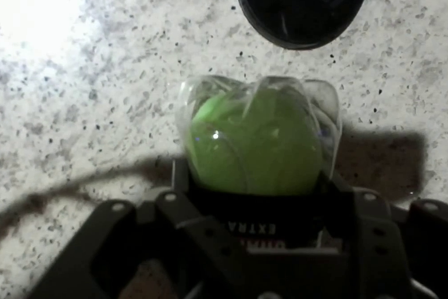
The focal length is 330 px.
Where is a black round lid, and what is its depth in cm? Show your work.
Position in the image: (301, 10)
Edges: (244, 13), (356, 13)
Apparent size = 356 - 244 = 112 px
Actual size ≈ 6.7 cm
Depth = focal length * actual size / apparent size = 330 * 6.7 / 112 = 19.7 cm
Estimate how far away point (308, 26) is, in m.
0.19
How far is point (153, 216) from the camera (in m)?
0.12
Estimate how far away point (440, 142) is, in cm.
22.3
